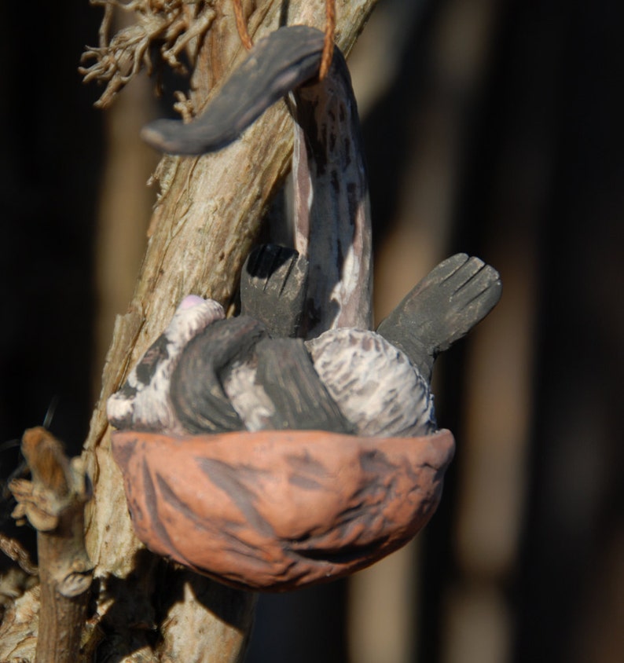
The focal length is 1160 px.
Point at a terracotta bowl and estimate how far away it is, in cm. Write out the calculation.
Position in the image: (280, 499)
Opposite edges: (129, 503), (440, 494)
Apparent size = sqrt((440 - 129)^2 + (503 - 494)^2) = 311 px
True size: about 3.7 cm
Depth = focal length * true size / apparent size = 1160 * 3.7 / 311 = 13.8 cm
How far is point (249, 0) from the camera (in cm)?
18.1
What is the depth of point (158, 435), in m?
0.14
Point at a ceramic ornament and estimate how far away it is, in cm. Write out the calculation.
Position in the image: (292, 368)
Opposite edges: (269, 587), (320, 34)
Apparent size = sqrt((320 - 269)^2 + (587 - 34)^2) = 555 px
True size: about 6.7 cm
Depth = focal length * true size / apparent size = 1160 * 6.7 / 555 = 14.0 cm
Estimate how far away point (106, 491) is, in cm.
17.8
